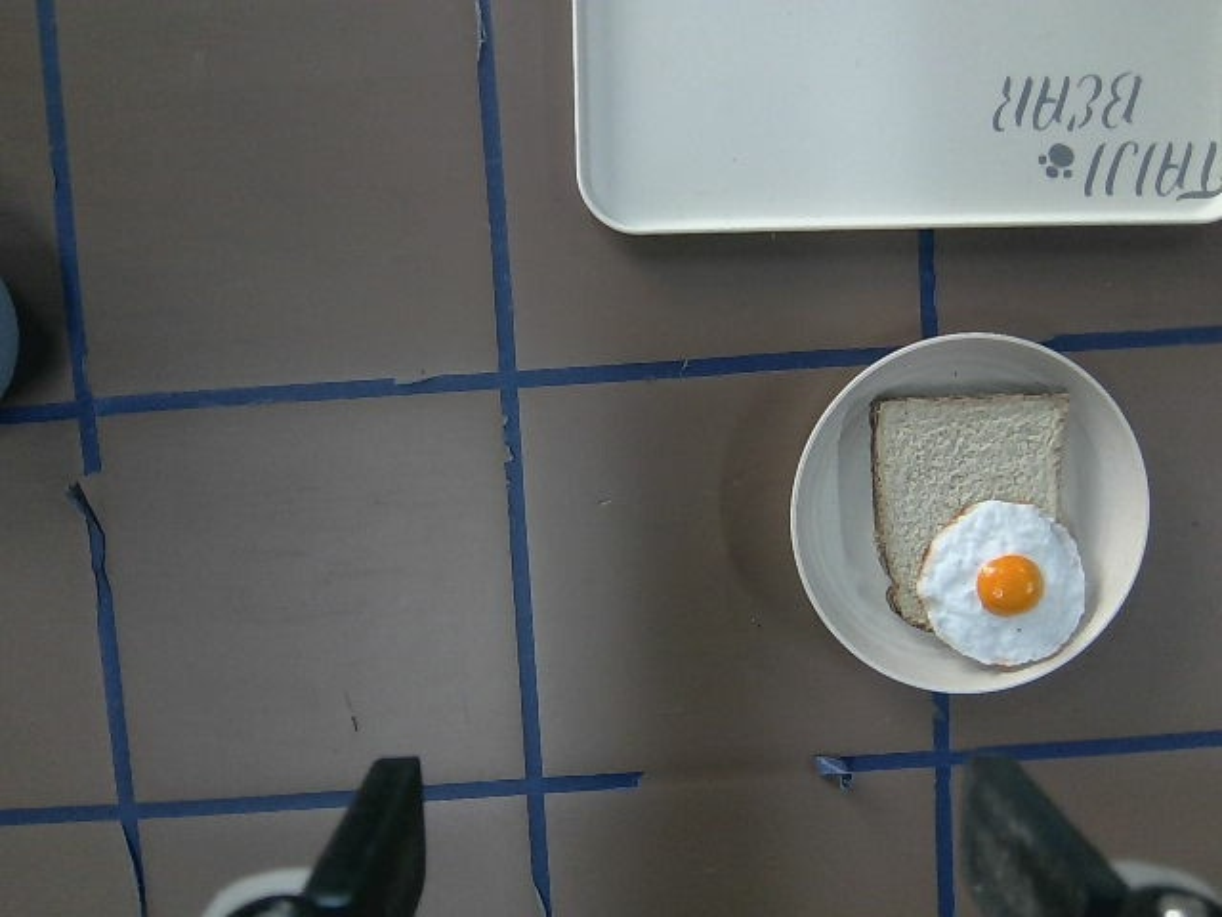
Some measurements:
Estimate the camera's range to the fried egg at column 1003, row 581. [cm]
48.2 centimetres.

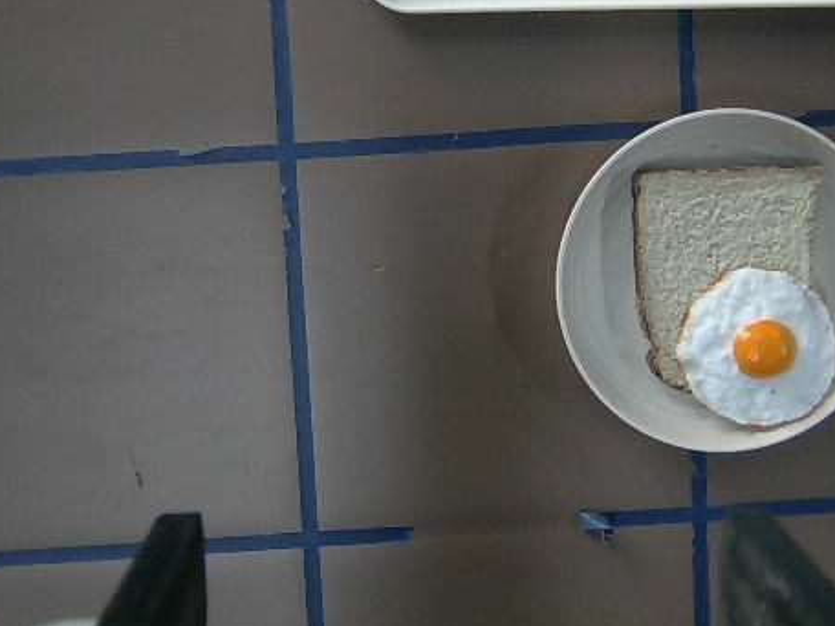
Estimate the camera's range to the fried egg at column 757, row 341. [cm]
48.5 centimetres.

